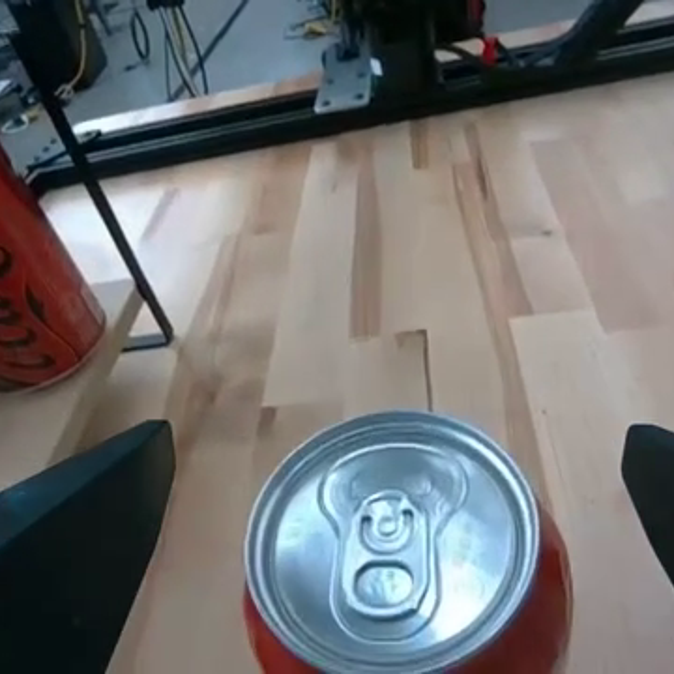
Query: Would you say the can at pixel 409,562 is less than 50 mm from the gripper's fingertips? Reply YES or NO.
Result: YES
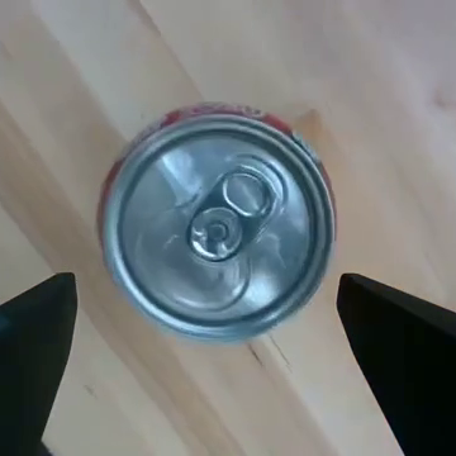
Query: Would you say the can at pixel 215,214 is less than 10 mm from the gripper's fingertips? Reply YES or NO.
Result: NO
